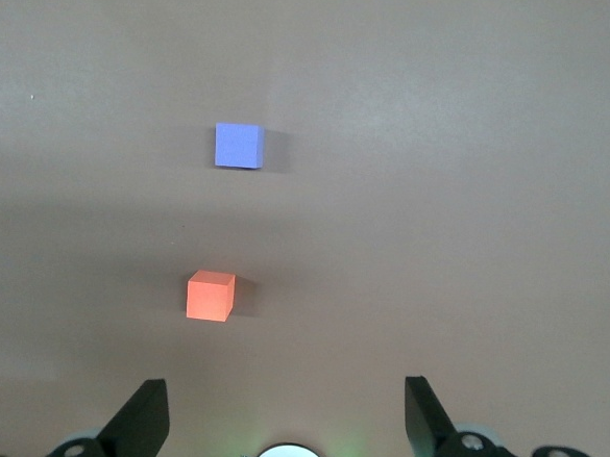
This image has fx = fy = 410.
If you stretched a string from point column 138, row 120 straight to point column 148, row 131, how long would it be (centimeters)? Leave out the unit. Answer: 2.4
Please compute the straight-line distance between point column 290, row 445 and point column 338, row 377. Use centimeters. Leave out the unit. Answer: 16.2
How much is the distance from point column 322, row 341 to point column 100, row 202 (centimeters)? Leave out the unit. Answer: 44.1
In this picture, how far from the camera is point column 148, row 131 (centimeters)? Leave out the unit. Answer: 64.5
